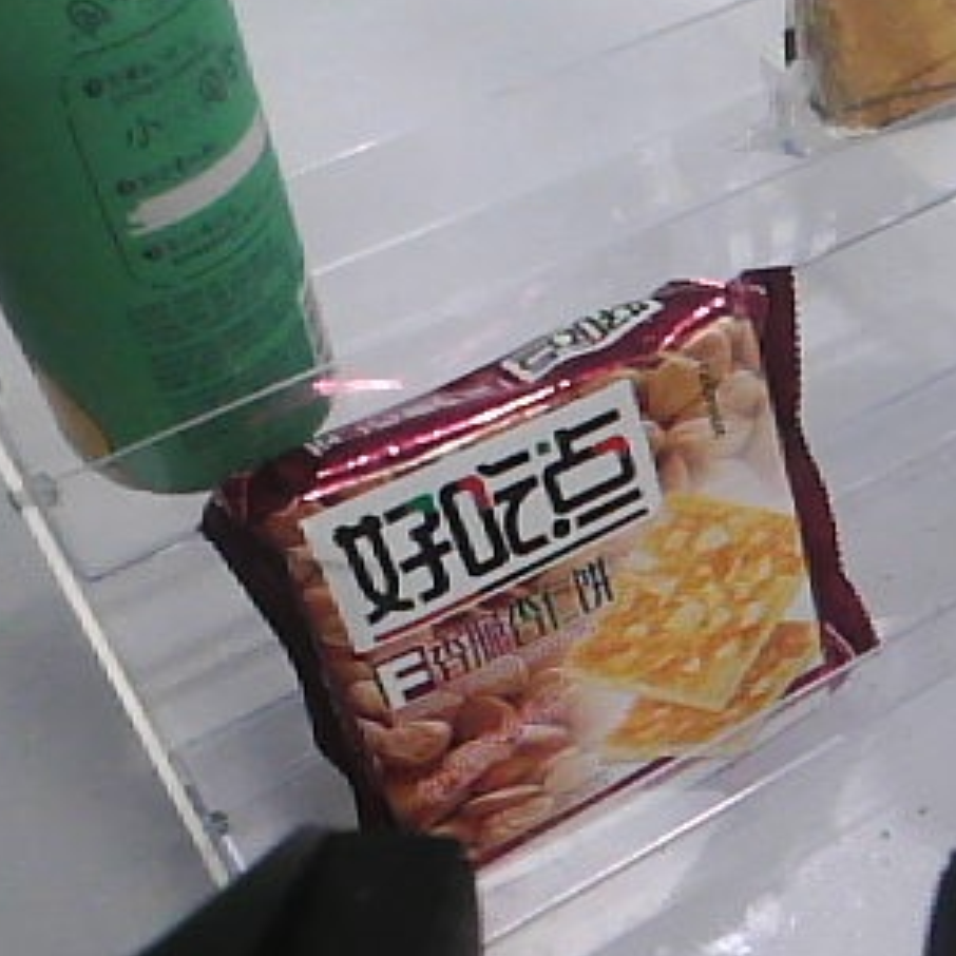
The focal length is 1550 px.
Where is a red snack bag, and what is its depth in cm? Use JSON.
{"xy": [542, 580], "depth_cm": 35.7}
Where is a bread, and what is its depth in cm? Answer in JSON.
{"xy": [932, 1], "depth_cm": 41.3}
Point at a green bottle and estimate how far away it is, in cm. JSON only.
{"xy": [58, 42], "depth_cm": 28.2}
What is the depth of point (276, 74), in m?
0.681
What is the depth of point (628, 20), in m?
0.697
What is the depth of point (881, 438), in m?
0.514
